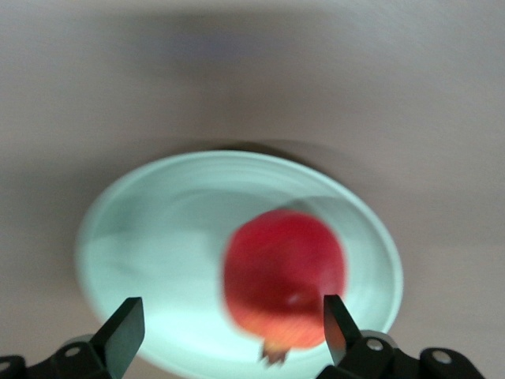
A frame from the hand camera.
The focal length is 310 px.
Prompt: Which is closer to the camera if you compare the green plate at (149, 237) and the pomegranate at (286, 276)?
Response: pomegranate

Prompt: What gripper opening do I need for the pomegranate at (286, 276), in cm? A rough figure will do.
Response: 6

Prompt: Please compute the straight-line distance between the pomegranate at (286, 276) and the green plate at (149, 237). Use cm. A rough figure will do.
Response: 12

